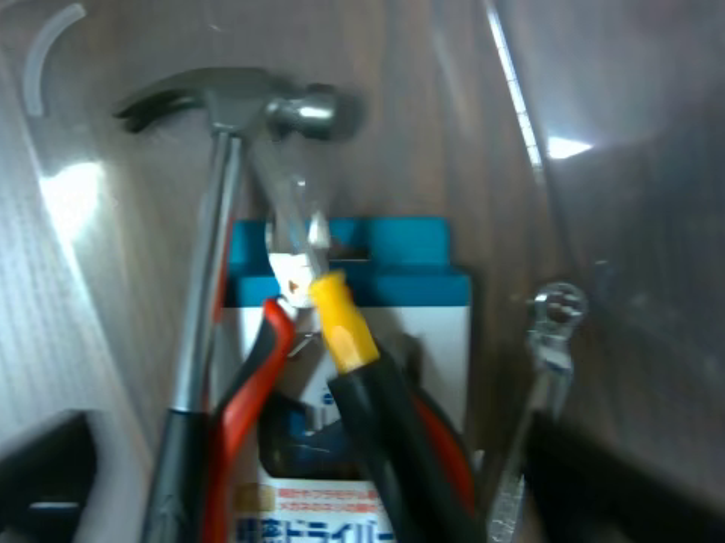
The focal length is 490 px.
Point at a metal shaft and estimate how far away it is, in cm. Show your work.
Location: (209, 258)
Edges: (187, 410), (229, 134)
Span in pixels = √((229 − 187)² + (410 − 134)²) = 279 px
Physical span ≈ 8.2 cm
Depth = focal length × physical span / span in pixels = 490 × 8.2 / 279 = 14.4 cm
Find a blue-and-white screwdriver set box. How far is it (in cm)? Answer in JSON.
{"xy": [302, 498], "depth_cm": 14.4}
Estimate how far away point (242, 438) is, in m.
0.140
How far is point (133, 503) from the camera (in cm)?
17.8
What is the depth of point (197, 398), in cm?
13.8
